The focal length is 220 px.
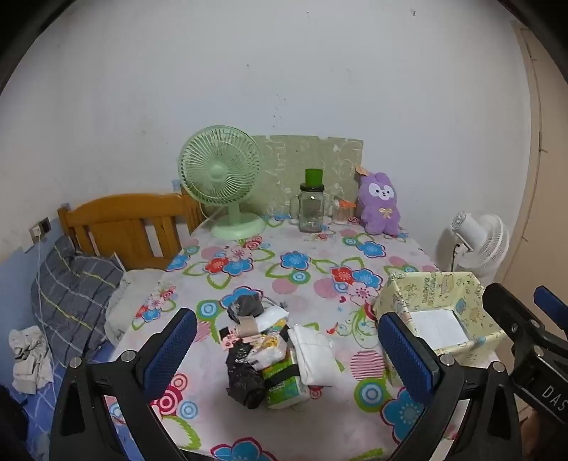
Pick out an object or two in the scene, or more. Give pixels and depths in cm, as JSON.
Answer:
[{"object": "slick black bag", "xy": [245, 376], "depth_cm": 23.3}]

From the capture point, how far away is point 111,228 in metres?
0.76

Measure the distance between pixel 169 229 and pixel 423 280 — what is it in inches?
32.89

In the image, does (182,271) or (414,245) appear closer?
(182,271)

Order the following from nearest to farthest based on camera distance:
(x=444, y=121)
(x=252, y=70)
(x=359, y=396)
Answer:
(x=359, y=396) < (x=252, y=70) < (x=444, y=121)

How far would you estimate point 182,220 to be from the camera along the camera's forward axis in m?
0.78

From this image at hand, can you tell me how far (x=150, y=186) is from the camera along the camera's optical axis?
70.6 centimetres

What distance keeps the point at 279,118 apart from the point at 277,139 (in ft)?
0.24

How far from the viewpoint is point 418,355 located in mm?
68

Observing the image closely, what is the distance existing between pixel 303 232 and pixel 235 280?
0.28 meters

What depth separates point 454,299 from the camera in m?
0.33

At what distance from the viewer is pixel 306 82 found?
54.6 centimetres

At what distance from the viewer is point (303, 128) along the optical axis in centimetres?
63.0

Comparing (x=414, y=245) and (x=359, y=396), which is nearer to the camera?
(x=359, y=396)

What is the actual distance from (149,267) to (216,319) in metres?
0.70

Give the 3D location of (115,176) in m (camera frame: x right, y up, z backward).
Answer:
(-0.717, 0.302, -0.671)

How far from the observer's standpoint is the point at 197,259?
20.83 inches

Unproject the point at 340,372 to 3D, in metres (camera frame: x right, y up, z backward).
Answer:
(0.074, -0.170, -0.259)
